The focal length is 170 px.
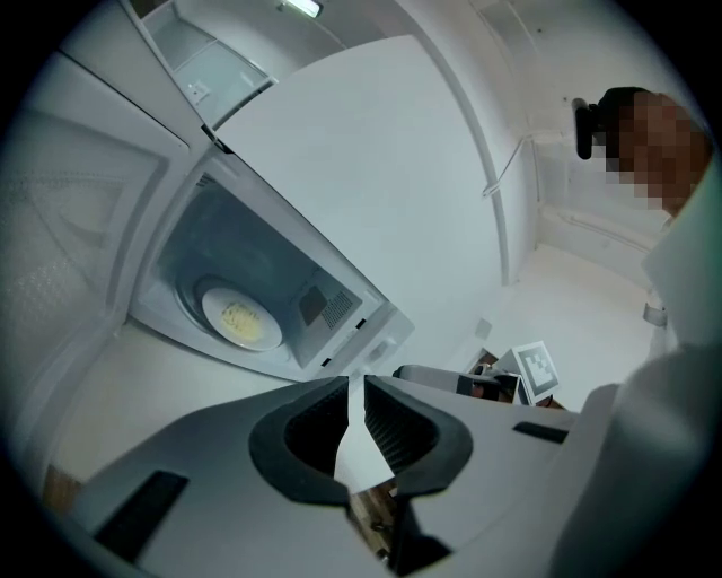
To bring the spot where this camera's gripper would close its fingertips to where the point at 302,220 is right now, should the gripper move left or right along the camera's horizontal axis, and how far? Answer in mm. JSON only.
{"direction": "left", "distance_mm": 76}

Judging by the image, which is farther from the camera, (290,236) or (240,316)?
(240,316)

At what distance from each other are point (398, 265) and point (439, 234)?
1.036ft

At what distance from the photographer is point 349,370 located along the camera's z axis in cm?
31.6

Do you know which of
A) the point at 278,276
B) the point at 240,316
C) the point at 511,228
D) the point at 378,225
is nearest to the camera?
the point at 240,316

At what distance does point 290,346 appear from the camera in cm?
34.1

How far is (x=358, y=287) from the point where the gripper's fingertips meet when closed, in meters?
0.179

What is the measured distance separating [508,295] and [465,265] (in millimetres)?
1166

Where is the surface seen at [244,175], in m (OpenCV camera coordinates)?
(-0.121, -0.123, 0.139)

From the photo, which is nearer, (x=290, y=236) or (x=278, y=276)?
(x=290, y=236)

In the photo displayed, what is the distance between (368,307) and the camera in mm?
311

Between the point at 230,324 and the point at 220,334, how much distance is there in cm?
2.4

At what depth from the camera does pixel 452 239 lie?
3.076ft

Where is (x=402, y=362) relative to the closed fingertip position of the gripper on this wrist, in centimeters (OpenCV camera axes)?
(31.8, 48.9, 112.0)

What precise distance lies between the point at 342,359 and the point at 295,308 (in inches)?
7.99

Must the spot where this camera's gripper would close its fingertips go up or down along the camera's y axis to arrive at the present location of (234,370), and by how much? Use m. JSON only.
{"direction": "down", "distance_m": 0.079}

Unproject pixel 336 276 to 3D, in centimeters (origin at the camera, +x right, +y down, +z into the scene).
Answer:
(-3.4, -2.4, 24.8)

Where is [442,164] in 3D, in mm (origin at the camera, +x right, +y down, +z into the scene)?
(420, -647, 694)

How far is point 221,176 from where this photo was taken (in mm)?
128

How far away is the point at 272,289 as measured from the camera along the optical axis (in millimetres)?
465

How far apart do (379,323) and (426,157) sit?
0.811 meters

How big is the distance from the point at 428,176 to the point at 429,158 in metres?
0.089

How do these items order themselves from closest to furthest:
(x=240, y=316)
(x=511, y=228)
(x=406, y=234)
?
(x=240, y=316), (x=406, y=234), (x=511, y=228)

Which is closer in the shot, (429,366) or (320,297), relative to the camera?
(320,297)

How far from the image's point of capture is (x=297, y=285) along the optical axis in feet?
1.612

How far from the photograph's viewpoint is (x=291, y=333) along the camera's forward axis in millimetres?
375

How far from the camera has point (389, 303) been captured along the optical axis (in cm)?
31.8
